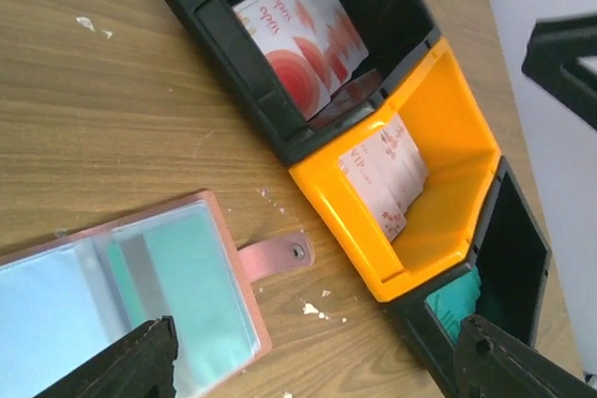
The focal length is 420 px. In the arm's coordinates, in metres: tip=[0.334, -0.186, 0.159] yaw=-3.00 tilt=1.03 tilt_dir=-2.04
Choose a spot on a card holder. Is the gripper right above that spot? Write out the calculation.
Card holder: at (100, 297)
Spot straight below the gripper: (102, 343)
Offset right in the image ≈ -0.007 m
Offset up in the image ≈ 0.020 m
Image right, in the arm's axes = (cos(yaw), sin(yaw)) = (cos(-3.00), sin(-3.00)) = (-0.990, -0.141)
Image up, in the arm's axes = (-sin(yaw), cos(yaw)) = (0.141, -0.990)
Move = offset right · image right + offset up · image up = -0.007 · (-0.990, -0.141) + 0.020 · (0.141, -0.990) = (0.010, -0.019) m
Target = tip + move = (0.334, -0.186) + (0.010, -0.019) = (0.344, -0.205) m
Length of the move = √(0.010² + (-0.019)²) = 0.021 m
Lined up (within 0.02 m)? 0.021 ≥ 0.02, so no
